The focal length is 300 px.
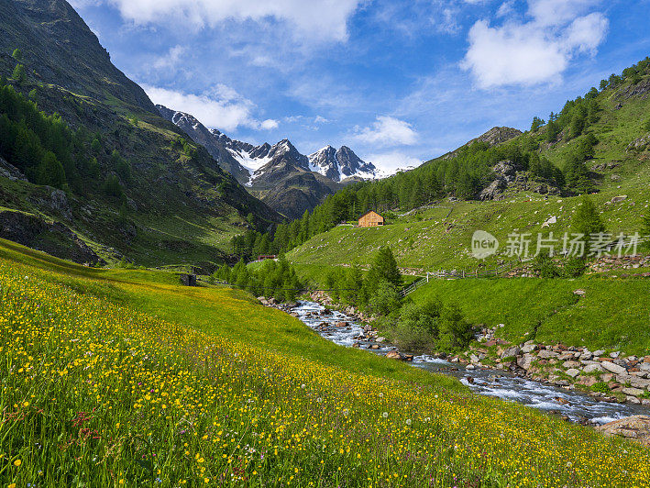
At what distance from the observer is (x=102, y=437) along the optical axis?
12.7 feet

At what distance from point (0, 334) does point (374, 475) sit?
775 cm

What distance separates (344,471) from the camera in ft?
17.4

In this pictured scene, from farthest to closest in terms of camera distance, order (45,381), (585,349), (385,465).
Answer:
1. (585,349)
2. (385,465)
3. (45,381)

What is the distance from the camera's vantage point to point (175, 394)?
19.5 ft

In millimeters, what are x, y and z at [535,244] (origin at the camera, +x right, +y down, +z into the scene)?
(42637, 183, 64350)

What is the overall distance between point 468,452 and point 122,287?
3467 cm

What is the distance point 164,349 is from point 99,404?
5255 mm

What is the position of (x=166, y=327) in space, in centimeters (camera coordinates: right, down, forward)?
(-872, 456, 1610)

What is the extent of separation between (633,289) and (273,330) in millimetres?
41607

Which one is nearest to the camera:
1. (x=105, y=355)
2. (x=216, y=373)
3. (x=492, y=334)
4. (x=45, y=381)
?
(x=45, y=381)

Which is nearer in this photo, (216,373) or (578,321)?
(216,373)

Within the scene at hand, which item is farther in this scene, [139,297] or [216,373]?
[139,297]

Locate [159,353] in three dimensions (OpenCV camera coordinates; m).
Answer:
(-4.90, 3.23, 8.64)

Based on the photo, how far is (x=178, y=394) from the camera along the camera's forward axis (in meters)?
6.18

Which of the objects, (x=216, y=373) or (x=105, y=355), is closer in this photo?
(x=105, y=355)

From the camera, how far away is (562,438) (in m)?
14.6

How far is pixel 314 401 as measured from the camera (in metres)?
9.12

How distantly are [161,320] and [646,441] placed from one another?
28.2 meters

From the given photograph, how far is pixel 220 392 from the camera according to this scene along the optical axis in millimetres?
7285

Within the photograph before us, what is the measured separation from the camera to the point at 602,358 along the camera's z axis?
31.9 meters

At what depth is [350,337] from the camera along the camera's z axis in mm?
50589

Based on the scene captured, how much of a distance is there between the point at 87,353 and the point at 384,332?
159 ft
